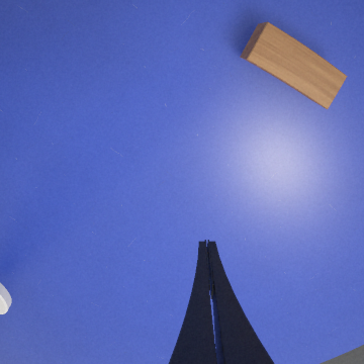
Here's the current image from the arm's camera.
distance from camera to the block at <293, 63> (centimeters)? 20.3 cm.
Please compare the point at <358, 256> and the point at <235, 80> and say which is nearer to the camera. The point at <235, 80>.
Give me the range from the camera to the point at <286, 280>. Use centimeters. 35.6 cm.
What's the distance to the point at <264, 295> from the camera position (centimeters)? 37.1 cm.
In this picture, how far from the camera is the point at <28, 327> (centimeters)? 44.0 cm.
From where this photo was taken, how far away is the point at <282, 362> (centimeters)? 46.9 cm.
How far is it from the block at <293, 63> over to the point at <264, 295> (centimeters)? 30.1 cm.
